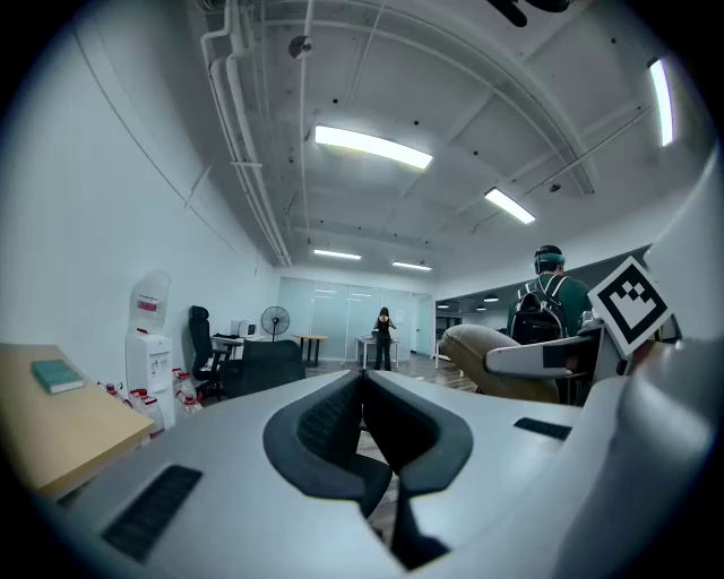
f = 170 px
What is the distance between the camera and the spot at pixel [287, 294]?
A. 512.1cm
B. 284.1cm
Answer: A. 512.1cm
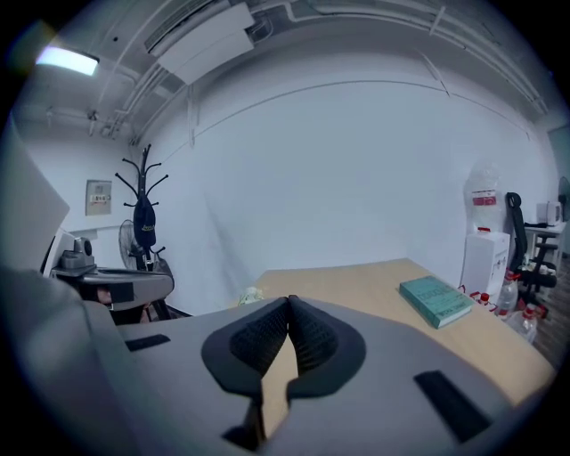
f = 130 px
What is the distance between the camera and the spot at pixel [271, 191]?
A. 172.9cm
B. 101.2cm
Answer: B. 101.2cm
